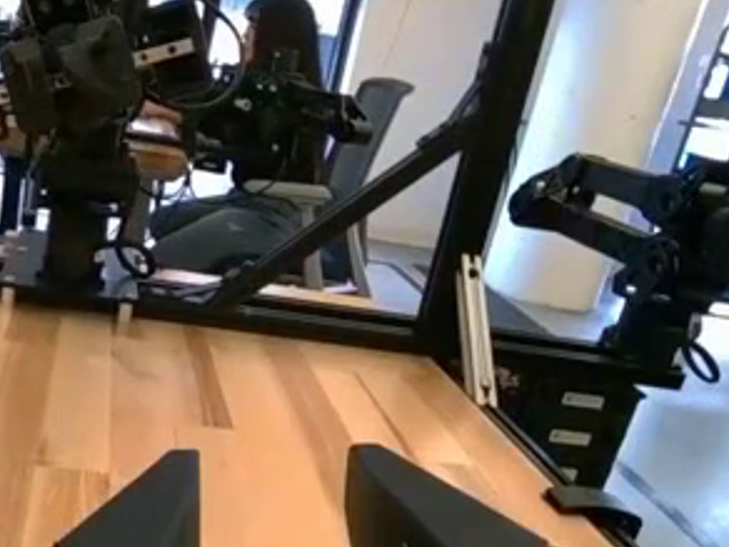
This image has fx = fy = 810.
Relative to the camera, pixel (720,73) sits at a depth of 4.94m.
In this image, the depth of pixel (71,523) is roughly 0.40m.
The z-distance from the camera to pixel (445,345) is 0.83m.
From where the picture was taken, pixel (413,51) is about 4.31m away.
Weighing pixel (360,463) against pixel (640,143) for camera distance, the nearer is pixel (360,463).
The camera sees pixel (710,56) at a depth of 4.81m.
